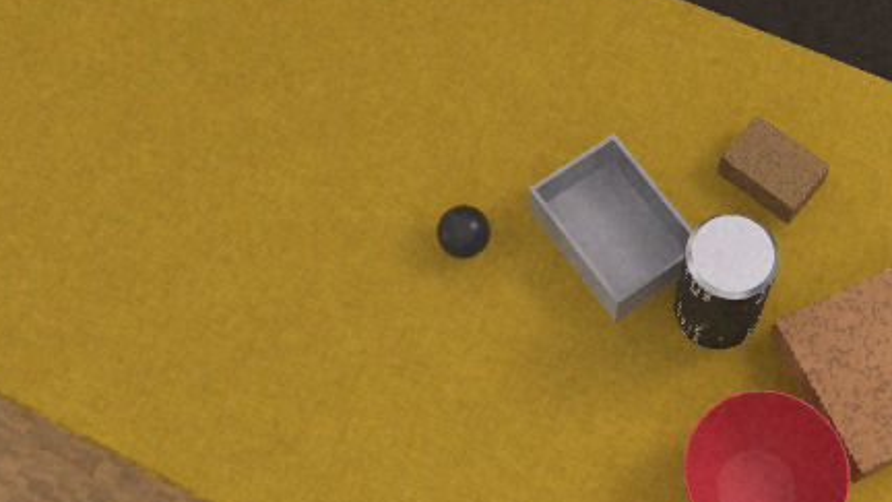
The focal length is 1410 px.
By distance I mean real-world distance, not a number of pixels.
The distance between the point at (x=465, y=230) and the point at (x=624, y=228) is 5 in.
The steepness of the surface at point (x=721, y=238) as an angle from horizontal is 0°.
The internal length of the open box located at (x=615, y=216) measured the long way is 4 in.
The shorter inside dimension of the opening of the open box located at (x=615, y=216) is 3 in.
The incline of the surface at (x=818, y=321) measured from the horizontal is 0°.
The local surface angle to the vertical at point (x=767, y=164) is 90°.
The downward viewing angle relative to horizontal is 68°.
